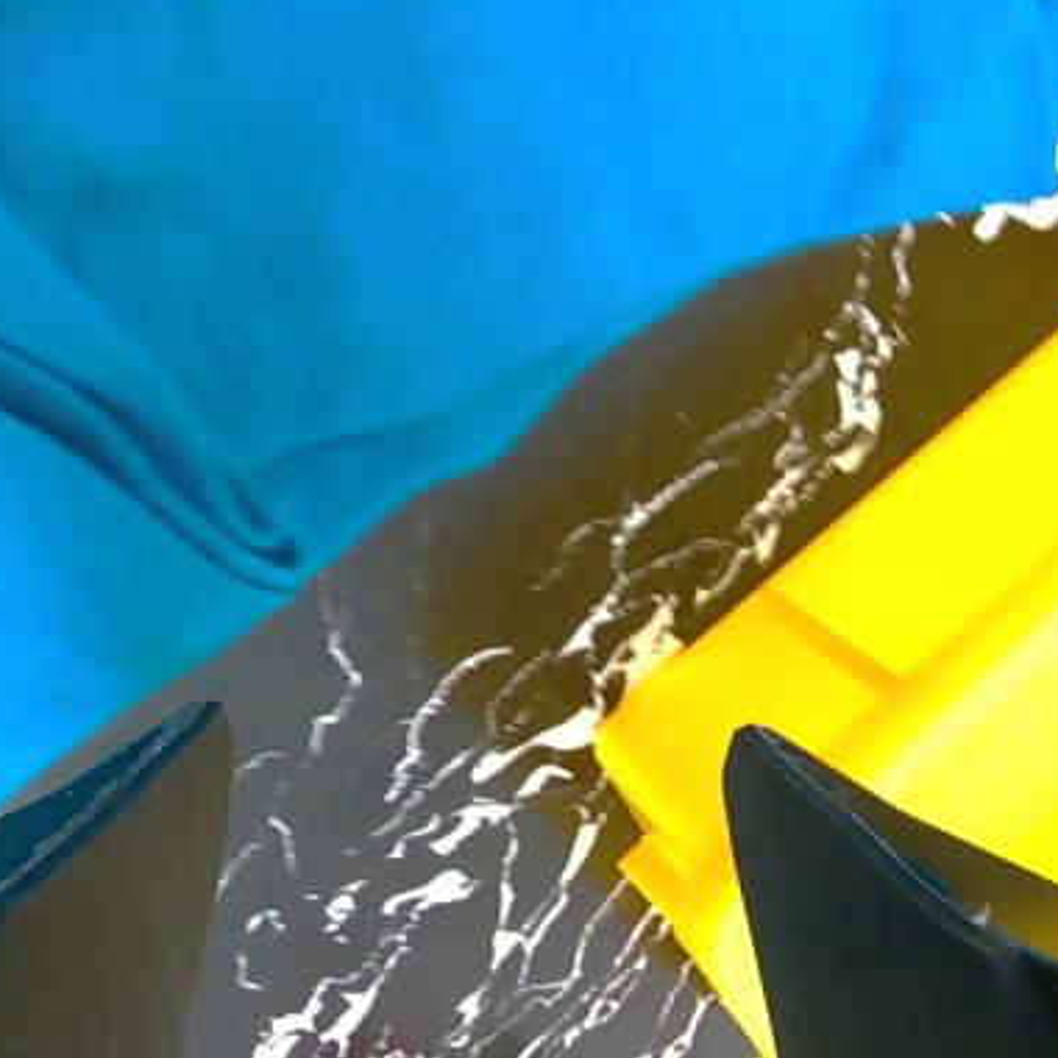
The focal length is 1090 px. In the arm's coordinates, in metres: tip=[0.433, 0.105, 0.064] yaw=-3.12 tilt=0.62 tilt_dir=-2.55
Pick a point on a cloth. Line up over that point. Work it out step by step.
Cloth: pixel (48, 271)
Going straight down, the gripper lands at: (312, 574)
Gap right in the picture ~ -0.036 m
Gap up in the picture ~ 0.061 m
Picture right, in the arm's axes = (cos(yaw), sin(yaw)) = (cos(-3.12), sin(-3.12)) = (-1.000, -0.022)
Picture up, in the arm's axes = (-sin(yaw), cos(yaw)) = (0.022, -1.000)
Move = gap right * picture right + gap up * picture up = -0.036 * (-1.000, -0.022) + 0.061 * (0.022, -1.000) = (0.037, -0.060) m
Goal = tip + move = (0.433, 0.105) + (0.037, -0.060) = (0.470, 0.045) m
Distance to move = sqrt(0.037**2 + (-0.060)**2) = 0.070 m
Already lined up (within 0.02 m)? 0.070 >= 0.02, so no
